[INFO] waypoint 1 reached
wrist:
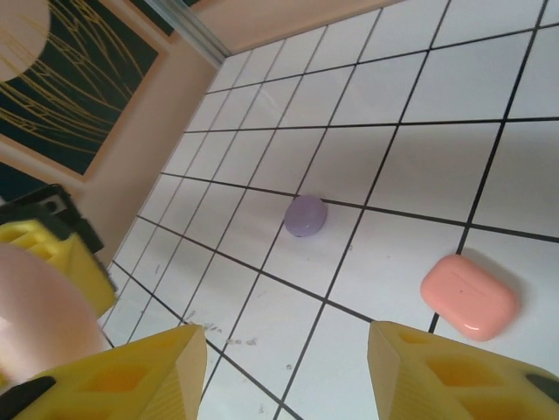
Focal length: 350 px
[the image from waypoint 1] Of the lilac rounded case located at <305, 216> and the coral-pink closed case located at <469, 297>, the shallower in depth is the coral-pink closed case.
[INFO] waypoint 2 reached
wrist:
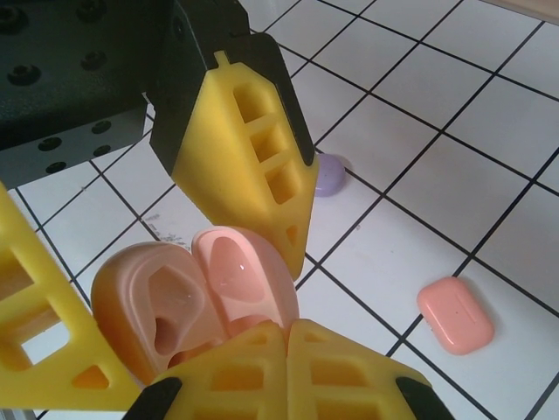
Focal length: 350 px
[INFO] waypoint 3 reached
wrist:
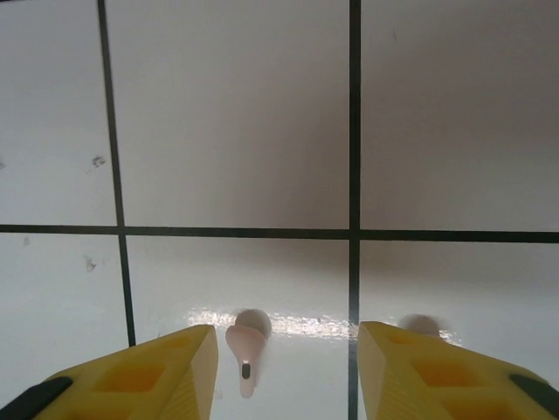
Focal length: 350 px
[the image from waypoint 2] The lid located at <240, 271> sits 8.6cm from the camera.
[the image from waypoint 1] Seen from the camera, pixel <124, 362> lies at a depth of 7.0cm.
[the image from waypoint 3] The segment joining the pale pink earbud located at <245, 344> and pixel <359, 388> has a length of 5.0cm.
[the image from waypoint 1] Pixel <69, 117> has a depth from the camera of 65.5cm.
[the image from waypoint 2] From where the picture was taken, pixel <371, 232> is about 34.4cm away.
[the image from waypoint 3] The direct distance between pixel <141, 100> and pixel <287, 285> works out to 9.5cm.
